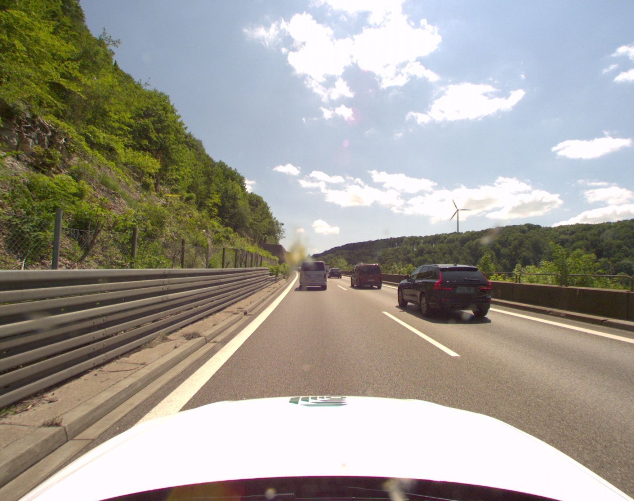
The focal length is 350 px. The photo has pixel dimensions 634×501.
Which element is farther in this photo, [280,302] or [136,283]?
[280,302]

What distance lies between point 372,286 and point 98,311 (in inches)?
829

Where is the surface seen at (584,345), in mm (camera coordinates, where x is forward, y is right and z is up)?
(6650, 5096, -1785)

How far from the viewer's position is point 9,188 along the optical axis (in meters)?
8.06

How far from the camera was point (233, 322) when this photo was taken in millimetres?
9599

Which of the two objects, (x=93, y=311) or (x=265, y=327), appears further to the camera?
(x=265, y=327)

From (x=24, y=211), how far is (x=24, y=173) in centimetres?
286

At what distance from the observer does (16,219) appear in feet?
22.4

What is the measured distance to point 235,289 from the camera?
13.5 m

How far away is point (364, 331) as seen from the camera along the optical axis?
8.27 meters

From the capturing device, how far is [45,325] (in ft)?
12.2

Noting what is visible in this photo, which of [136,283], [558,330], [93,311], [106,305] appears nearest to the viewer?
[93,311]

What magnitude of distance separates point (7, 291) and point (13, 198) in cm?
499

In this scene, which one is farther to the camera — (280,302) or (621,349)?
(280,302)

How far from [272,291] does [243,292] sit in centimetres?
562

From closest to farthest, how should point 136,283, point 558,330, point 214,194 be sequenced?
1. point 136,283
2. point 558,330
3. point 214,194

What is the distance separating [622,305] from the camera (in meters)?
9.08

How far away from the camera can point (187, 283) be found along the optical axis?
8048 millimetres

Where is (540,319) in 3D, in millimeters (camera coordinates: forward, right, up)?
(9899, 6313, -1940)

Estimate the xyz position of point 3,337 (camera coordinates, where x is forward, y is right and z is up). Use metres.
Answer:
(3.27, -2.99, -0.82)

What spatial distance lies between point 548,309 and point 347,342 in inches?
302

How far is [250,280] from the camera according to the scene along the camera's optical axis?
54.5ft

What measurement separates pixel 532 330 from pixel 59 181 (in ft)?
44.3
